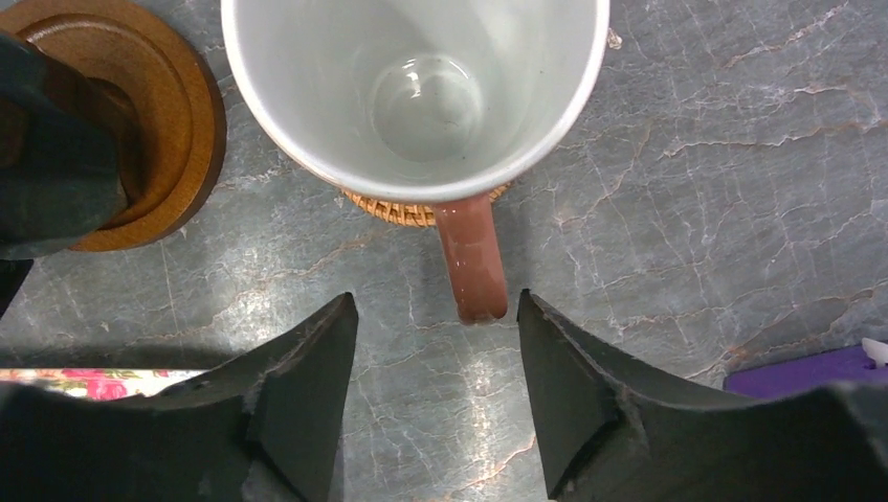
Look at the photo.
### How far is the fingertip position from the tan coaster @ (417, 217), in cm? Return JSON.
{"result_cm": 6.2}

